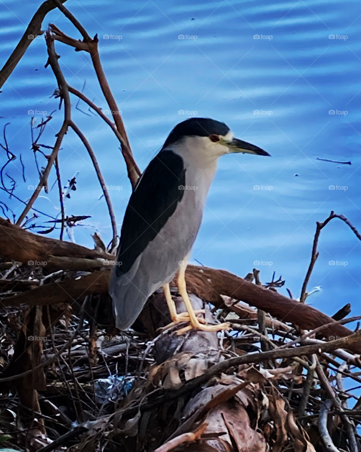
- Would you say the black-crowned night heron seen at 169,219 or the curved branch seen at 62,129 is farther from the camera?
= curved branch
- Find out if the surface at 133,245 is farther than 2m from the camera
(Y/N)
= N
